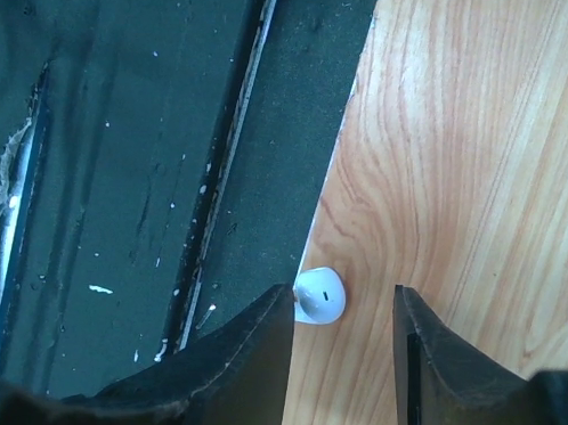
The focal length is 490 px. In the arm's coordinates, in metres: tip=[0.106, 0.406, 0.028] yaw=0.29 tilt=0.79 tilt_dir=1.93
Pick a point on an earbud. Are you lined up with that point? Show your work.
Earbud: at (319, 287)
Going straight down, the gripper lands at: (341, 290)
Gap right in the picture ≈ -0.008 m
Gap up in the picture ≈ 0.000 m
Picture right, in the arm's axes = (cos(yaw), sin(yaw)) = (cos(0.29), sin(0.29)) = (0.958, 0.286)
Picture up, in the arm's axes = (-sin(yaw), cos(yaw)) = (-0.286, 0.958)
Move = gap right * picture right + gap up * picture up = -0.008 * (0.958, 0.286) + 0.000 * (-0.286, 0.958) = (-0.008, -0.002) m
Target = tip + move = (0.106, 0.406) + (-0.008, -0.002) = (0.098, 0.404) m
Distance to move = sqrt((-0.008)^2 + (-0.002)^2) = 0.008 m
Lined up (within 0.02 m)? 0.008 < 0.02, so yes
